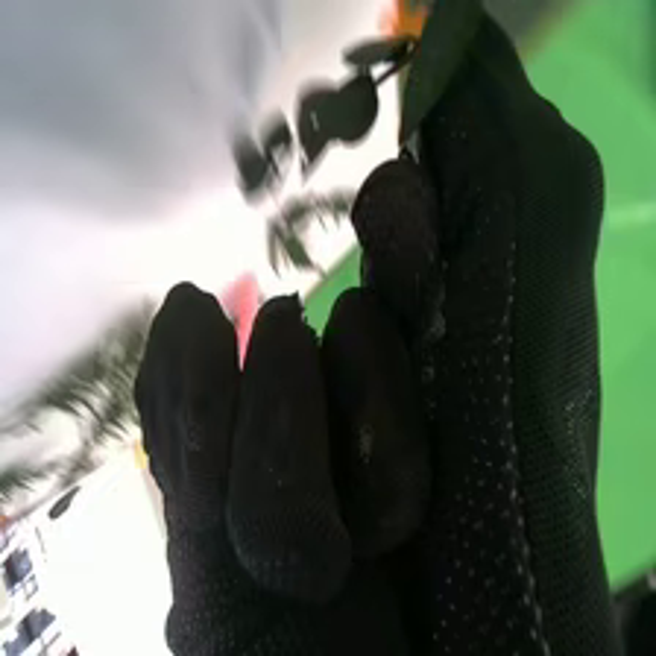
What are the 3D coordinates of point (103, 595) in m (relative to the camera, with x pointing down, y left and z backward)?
(1.096, 1.639, -2.365)

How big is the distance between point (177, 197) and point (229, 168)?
0.072ft

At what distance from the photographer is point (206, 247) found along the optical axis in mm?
164

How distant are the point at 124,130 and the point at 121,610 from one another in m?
3.040

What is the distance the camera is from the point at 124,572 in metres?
2.481

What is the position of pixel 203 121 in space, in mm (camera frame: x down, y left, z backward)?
(-38, 42, -108)

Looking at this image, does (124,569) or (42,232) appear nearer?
(42,232)

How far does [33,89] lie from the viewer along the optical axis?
7.0 cm

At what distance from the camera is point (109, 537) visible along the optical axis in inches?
96.02

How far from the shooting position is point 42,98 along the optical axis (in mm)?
73

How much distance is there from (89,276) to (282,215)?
10.7 centimetres

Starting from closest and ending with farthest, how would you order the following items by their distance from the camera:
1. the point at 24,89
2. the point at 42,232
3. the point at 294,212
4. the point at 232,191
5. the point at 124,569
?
the point at 24,89
the point at 42,232
the point at 232,191
the point at 294,212
the point at 124,569

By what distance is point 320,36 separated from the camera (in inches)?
4.67

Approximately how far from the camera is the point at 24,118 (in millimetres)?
73

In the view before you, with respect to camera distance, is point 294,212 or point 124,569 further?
point 124,569

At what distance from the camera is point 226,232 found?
0.556 ft

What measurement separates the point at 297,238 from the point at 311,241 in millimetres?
36

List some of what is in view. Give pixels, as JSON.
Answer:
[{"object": "leafy sprig", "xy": [338, 112]}]
